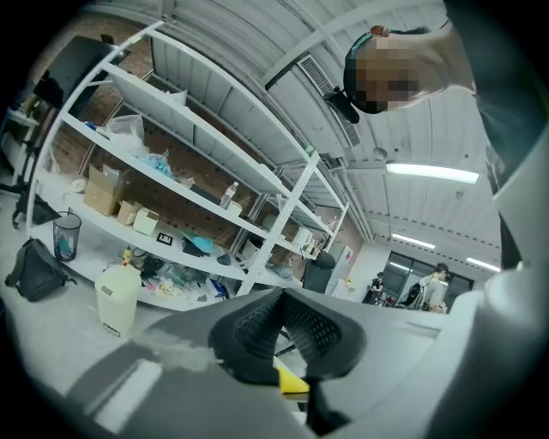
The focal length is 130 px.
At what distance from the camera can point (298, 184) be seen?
1.137m

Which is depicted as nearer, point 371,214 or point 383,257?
point 371,214

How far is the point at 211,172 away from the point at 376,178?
258.1cm

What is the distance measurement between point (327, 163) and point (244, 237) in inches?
71.62

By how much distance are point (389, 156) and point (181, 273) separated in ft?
9.416

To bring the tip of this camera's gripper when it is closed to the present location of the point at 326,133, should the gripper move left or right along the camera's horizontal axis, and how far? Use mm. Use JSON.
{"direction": "right", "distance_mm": 618}

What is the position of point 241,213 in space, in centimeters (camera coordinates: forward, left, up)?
(151.8, 43.2, 9.7)

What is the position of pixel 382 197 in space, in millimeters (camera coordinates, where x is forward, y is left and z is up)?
(2246, -2175, 510)

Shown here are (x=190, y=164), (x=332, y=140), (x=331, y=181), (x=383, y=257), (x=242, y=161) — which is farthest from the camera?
(x=383, y=257)

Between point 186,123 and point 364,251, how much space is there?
5373 millimetres

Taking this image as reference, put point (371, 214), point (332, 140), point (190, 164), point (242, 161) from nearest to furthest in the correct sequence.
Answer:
point (242, 161) → point (190, 164) → point (332, 140) → point (371, 214)

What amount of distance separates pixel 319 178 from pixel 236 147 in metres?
0.896

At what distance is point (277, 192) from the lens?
1.199m

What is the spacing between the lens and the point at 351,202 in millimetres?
2488

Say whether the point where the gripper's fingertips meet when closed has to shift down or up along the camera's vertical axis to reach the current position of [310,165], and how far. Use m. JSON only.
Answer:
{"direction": "up", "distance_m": 0.594}

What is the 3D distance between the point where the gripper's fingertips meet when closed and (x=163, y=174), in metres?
0.900

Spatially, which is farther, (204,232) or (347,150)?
(347,150)

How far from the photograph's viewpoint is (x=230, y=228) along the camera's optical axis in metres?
1.476

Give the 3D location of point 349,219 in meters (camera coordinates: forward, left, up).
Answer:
(3.152, -1.892, 0.056)

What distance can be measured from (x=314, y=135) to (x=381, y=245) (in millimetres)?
4370

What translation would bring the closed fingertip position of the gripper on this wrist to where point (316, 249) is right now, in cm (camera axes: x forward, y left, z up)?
(154.5, -50.2, -31.7)

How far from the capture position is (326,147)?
164.3cm

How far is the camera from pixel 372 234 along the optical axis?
3.844m

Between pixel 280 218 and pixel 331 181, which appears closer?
pixel 280 218

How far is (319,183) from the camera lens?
142.8 centimetres

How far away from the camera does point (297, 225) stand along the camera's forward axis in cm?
208.5

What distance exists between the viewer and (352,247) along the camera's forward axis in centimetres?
369.1
